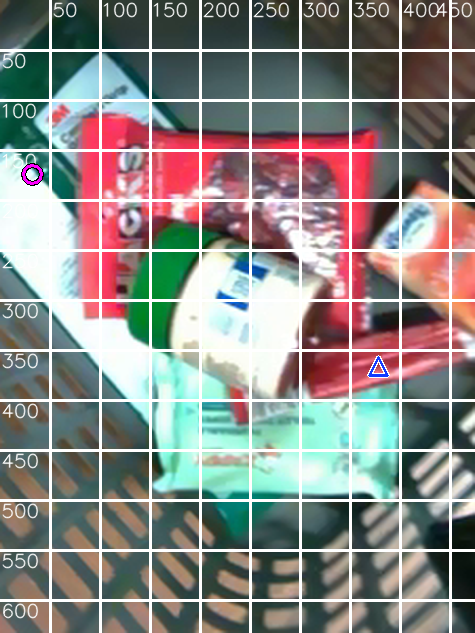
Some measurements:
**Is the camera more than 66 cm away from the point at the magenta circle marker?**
no

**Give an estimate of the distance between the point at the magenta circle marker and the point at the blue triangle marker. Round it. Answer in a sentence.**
A string stretched from the point at the magenta circle marker to the point at the blue triangle marker would measure 23 cm.

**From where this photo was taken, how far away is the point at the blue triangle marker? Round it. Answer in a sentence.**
From the viewpoint of this photo, the point at the blue triangle marker is 36 cm away.

